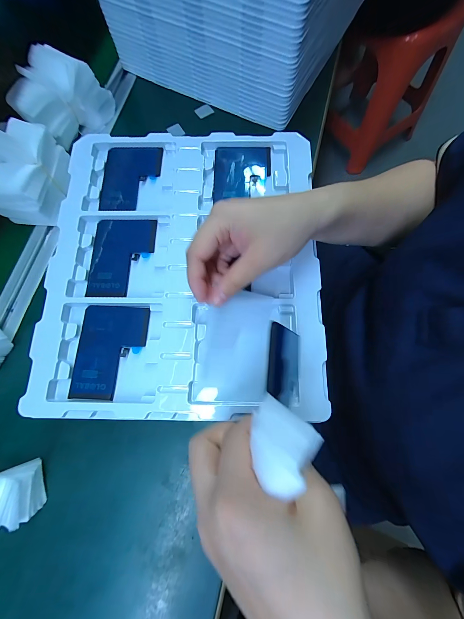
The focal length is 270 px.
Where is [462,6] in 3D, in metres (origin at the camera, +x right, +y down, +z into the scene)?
(0.660, -0.869, 0.763)

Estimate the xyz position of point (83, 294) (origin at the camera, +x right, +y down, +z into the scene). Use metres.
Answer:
(-0.154, -0.015, 0.276)

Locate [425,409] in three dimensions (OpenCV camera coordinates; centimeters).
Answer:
(13.2, 6.8, 18.1)

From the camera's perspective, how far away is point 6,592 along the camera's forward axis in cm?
25.2

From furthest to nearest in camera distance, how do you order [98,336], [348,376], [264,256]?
[348,376] > [98,336] > [264,256]

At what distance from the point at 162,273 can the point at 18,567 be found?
318 millimetres

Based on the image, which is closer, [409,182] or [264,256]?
[264,256]

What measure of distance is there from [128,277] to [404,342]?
26.4cm

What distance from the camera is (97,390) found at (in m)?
0.25

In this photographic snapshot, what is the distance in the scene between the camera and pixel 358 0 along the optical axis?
0.41 metres

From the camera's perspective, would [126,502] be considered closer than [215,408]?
No

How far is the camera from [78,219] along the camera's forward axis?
29.3 cm

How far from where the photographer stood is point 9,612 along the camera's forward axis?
247 millimetres

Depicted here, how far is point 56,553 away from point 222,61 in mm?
581

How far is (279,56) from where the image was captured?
0.986 ft

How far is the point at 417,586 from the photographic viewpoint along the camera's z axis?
0.640 ft

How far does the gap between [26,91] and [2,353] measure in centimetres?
31.8

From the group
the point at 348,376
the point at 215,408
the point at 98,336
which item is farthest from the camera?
the point at 348,376

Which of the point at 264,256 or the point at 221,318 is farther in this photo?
the point at 221,318

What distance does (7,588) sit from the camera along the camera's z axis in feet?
0.83

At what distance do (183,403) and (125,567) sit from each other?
0.551 ft

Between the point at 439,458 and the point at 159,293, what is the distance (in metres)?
0.25

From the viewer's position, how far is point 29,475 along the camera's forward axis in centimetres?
25.9
